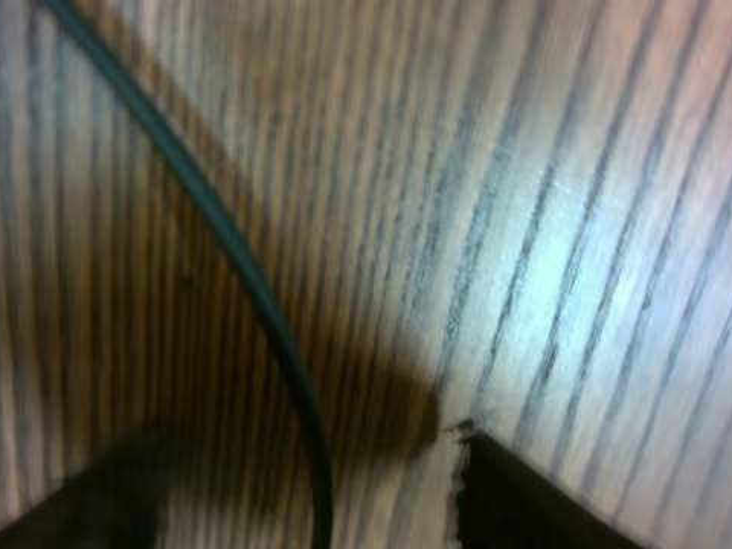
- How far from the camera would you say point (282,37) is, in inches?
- 3 inches
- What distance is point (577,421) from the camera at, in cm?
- 11 centimetres
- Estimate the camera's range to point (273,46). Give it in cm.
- 8 centimetres
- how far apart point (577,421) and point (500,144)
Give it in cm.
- 6 centimetres
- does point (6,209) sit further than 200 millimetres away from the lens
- no
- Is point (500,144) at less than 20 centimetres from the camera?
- yes
